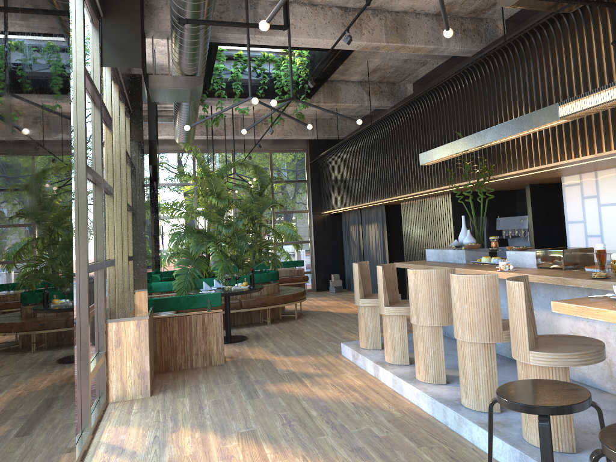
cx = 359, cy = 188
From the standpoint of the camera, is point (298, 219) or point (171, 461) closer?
point (171, 461)

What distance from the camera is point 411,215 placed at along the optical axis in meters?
10.0

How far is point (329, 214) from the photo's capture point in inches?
562

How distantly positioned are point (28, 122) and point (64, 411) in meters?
0.79

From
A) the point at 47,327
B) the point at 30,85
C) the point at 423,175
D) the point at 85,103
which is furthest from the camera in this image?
the point at 423,175

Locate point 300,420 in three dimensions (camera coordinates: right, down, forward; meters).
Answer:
(-0.47, 1.86, 4.28)

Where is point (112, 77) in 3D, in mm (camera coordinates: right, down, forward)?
(-2478, -1116, 5372)

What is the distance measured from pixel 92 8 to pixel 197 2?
122cm

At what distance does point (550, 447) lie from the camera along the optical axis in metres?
2.17

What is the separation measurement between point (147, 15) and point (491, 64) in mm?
4105

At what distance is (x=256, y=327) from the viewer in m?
8.89

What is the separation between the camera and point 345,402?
466 centimetres

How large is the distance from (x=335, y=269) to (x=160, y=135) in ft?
18.1

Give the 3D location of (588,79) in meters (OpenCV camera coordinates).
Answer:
(2.17, -1.03, 5.06)

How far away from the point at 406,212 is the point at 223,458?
23.1 feet

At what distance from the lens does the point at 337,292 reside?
13.4 m

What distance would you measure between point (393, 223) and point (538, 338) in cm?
803

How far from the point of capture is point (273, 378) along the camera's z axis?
562 centimetres

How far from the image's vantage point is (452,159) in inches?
294

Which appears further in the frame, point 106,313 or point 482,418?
point 106,313

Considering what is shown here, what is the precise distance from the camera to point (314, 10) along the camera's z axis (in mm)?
6909

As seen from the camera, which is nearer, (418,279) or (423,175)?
(418,279)

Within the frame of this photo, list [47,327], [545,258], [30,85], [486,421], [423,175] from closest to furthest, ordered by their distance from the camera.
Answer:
[30,85], [47,327], [486,421], [545,258], [423,175]
